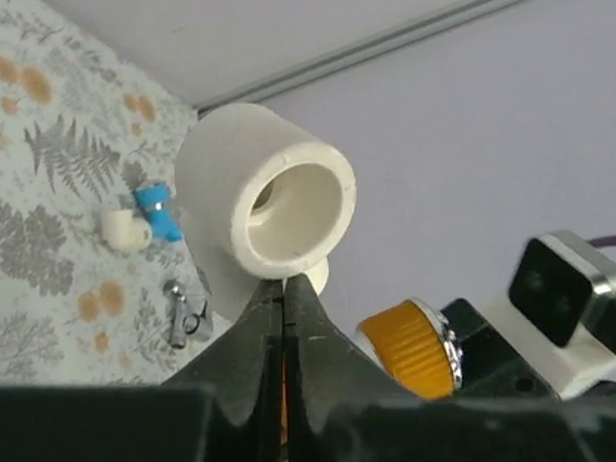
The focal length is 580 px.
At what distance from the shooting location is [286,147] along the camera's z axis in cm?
12.5

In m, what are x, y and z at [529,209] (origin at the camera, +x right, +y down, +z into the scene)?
(0.308, -0.030, 0.816)

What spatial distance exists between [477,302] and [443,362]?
63.2 cm

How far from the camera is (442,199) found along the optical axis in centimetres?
85.6

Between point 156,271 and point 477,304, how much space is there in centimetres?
44.0

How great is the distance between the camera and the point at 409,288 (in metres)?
0.85

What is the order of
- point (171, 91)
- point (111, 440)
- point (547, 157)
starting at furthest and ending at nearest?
point (171, 91), point (547, 157), point (111, 440)

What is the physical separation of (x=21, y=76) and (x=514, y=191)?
2.109ft

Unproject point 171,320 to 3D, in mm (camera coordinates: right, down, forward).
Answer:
(-169, 110, 715)

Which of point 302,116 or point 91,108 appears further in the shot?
point 302,116

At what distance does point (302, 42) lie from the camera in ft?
2.86

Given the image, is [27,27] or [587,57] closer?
[27,27]

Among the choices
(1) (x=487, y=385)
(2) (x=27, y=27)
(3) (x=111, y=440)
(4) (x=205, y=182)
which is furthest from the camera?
(2) (x=27, y=27)

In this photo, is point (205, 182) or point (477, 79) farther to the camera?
point (477, 79)

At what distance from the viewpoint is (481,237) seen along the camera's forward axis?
2.722 ft

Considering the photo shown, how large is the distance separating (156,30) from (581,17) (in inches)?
23.66

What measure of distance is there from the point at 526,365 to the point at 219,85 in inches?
30.67

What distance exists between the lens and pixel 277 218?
14.7cm

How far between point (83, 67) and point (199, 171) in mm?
630

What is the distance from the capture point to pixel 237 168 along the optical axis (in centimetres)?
12.6

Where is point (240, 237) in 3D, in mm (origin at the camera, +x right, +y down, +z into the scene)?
(-15, 1, 128)

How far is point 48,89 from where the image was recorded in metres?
0.61

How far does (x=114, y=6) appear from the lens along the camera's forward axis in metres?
0.70
